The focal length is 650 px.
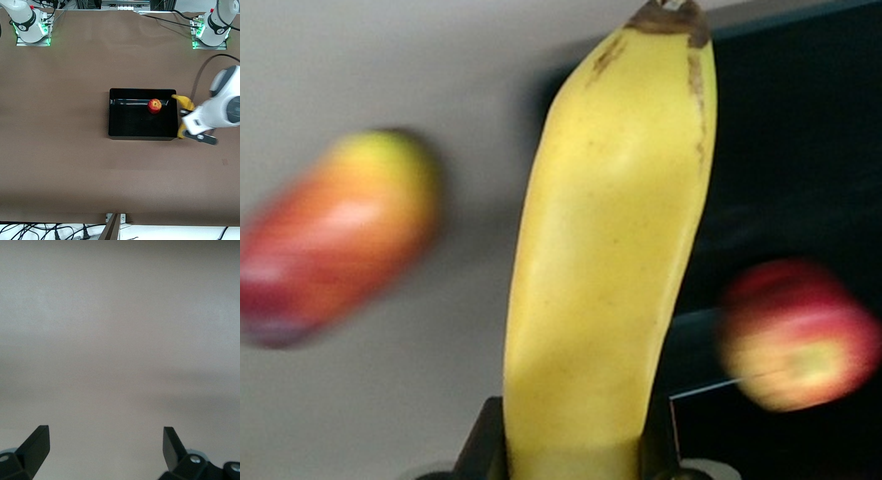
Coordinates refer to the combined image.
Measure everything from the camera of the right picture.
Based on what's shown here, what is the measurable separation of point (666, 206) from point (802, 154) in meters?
0.235

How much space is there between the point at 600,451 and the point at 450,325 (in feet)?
0.780

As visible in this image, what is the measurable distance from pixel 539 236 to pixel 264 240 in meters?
0.204

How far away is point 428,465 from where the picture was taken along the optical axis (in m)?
0.417

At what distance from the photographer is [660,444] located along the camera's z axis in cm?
13.8

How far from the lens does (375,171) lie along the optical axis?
293mm

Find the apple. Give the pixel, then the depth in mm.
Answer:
(800, 335), 304 mm

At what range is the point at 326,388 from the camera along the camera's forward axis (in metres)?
0.390

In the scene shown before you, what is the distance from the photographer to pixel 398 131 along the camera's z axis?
1.061ft

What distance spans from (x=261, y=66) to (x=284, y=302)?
0.110 meters

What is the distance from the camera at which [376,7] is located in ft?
0.977

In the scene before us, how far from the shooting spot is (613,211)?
0.128 metres

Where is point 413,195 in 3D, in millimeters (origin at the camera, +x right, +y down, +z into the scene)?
(-66, -21, 301)

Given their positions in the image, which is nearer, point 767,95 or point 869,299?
point 767,95

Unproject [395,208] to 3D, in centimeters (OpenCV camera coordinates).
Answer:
(-7.3, -1.5, 29.4)

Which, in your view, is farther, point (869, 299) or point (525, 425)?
point (869, 299)

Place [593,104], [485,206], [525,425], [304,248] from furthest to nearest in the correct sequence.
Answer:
[485,206], [304,248], [525,425], [593,104]

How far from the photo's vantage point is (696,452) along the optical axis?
362 millimetres

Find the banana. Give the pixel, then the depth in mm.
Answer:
[599, 281], 133 mm

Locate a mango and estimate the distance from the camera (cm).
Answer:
[329, 237], 29.1 cm
